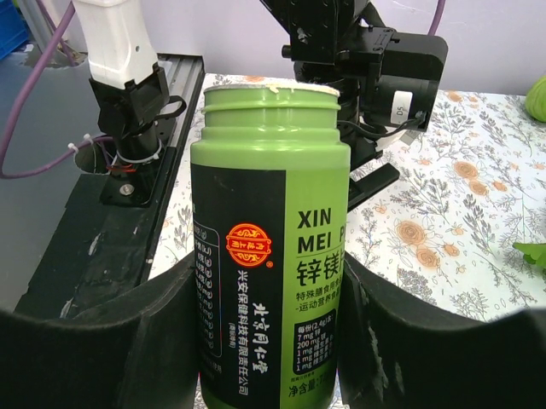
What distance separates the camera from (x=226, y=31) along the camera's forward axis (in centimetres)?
66.9

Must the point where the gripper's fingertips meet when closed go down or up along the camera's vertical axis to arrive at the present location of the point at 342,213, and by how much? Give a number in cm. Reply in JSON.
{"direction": "up", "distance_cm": 1.8}

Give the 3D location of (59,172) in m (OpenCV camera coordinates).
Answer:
(-0.314, -0.052, 0.487)

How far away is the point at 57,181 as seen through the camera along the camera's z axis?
475 mm

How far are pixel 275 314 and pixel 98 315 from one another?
0.142 feet

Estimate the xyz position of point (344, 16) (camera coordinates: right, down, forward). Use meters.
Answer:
(0.049, -0.134, 0.232)

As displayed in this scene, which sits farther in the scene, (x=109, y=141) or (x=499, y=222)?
(x=109, y=141)

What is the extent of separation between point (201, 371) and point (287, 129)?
0.269 feet

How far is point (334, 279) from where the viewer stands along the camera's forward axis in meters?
0.10

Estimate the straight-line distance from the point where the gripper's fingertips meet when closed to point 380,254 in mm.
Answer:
318

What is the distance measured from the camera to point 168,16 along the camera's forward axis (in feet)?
2.13

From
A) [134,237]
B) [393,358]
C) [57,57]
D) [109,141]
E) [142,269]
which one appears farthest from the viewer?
[57,57]

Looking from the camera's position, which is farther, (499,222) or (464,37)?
(464,37)

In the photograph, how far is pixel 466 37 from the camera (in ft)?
2.20

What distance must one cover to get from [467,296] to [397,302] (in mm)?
387

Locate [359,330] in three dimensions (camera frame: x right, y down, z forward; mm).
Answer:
(24, 35, 95)

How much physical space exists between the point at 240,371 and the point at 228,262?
0.109ft

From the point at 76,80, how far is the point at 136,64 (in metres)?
0.35

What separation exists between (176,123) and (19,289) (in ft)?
1.08

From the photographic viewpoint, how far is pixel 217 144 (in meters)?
0.09

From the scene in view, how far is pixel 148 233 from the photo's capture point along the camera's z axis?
1.416 ft

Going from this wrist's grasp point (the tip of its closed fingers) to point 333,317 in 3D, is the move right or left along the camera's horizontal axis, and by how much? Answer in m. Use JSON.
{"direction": "right", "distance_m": 0.020}

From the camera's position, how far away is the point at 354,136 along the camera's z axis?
1.117ft

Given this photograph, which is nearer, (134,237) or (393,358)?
(393,358)

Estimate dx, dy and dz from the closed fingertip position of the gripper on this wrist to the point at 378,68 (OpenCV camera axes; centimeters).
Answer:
(8.2, -12.6, 10.6)

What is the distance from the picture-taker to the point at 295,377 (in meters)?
0.10

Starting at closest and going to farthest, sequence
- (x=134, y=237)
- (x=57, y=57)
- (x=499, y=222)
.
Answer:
1. (x=134, y=237)
2. (x=499, y=222)
3. (x=57, y=57)
